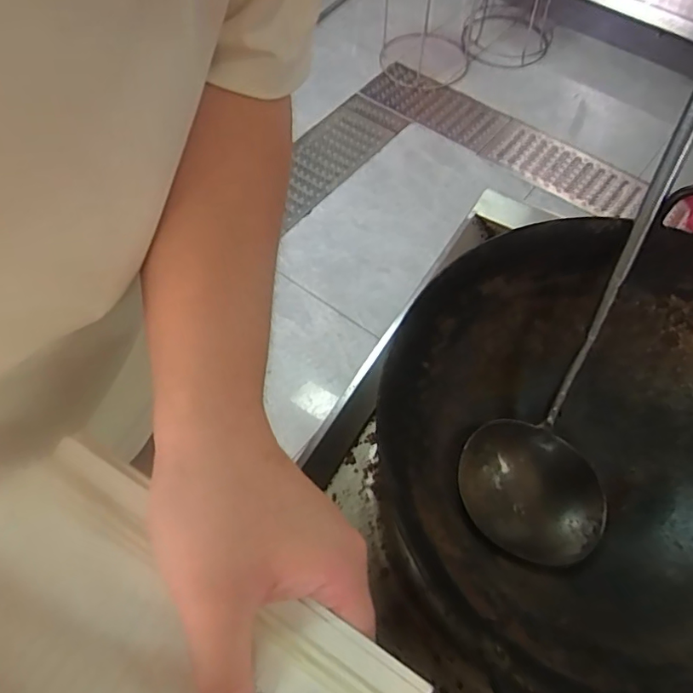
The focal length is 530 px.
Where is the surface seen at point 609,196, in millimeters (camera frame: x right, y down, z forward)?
(897, -511, 1769)

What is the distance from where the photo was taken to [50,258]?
232 mm

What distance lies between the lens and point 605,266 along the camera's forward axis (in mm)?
460

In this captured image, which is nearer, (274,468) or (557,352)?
(274,468)

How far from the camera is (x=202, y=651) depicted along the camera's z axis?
19.2 cm

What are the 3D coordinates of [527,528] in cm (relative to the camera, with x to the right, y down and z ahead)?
(15.8, 15.8, 44.4)

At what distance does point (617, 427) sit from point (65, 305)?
1.574ft

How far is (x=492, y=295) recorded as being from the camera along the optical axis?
49.0cm

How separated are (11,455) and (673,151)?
0.538 metres

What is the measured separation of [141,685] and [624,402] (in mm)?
477

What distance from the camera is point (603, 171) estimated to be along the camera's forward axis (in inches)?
72.66

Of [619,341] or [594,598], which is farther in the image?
[619,341]

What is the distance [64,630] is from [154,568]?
0.134ft

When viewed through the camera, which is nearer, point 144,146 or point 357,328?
point 144,146

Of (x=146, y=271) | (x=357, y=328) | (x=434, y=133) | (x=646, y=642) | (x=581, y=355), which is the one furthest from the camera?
(x=434, y=133)

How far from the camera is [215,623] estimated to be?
0.192m

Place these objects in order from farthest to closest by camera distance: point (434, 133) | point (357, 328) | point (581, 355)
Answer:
1. point (434, 133)
2. point (357, 328)
3. point (581, 355)

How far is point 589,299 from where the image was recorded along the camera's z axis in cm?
47.8

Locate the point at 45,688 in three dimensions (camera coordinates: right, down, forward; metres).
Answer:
(-0.120, 0.137, 0.213)

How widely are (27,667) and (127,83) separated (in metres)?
0.234

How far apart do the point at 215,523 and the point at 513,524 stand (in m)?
0.322

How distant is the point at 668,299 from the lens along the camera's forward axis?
49.0cm

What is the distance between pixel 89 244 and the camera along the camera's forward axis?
245mm
